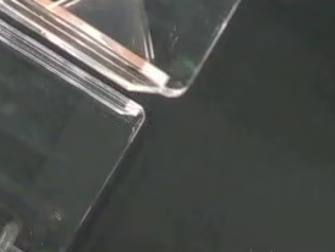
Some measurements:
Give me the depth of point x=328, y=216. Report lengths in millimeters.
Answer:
397 mm from the camera.
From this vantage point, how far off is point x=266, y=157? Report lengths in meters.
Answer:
I'd say 0.399 m.
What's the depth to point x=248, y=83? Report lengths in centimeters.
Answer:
Somewhere near 41.2 cm.
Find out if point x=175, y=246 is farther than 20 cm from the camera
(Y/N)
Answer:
Y
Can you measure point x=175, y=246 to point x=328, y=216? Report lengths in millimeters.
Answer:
88 mm
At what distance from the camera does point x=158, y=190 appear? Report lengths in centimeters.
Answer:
37.5 cm from the camera.
